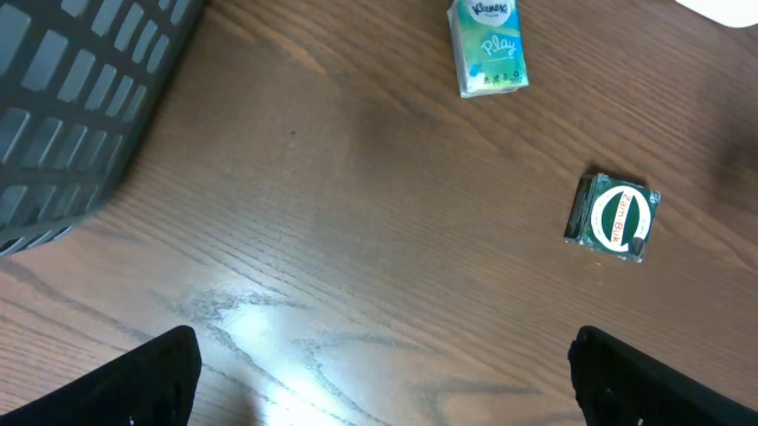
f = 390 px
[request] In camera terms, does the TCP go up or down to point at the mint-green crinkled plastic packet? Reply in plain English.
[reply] Shift up.
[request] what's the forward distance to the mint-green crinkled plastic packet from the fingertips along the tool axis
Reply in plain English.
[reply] Roughly 25.5 cm.
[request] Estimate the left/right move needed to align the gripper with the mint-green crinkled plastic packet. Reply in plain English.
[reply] For the mint-green crinkled plastic packet: 8.3 cm to the right.
